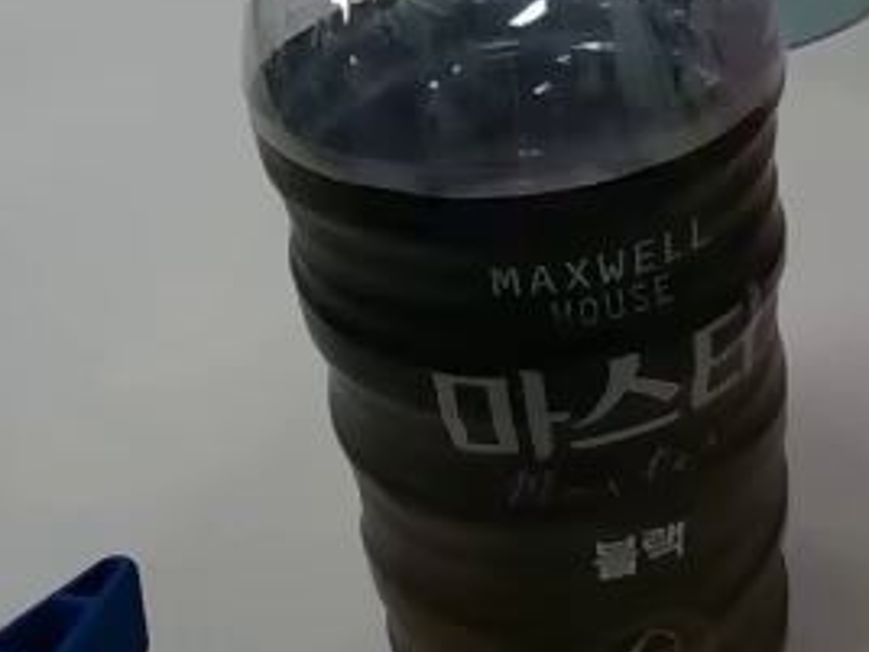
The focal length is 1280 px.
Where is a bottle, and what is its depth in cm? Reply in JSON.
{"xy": [510, 92], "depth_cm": 13.8}
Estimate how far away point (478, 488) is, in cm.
16.3
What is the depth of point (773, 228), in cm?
16.9
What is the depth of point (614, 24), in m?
0.140
